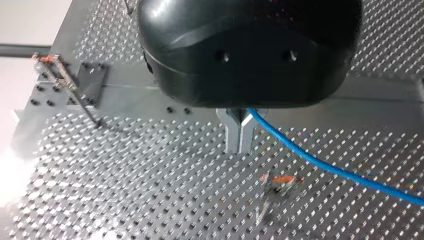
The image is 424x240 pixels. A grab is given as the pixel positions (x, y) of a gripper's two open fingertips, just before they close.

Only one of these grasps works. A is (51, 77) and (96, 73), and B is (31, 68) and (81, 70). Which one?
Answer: B

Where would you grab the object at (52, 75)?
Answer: [[49, 90], [64, 50]]

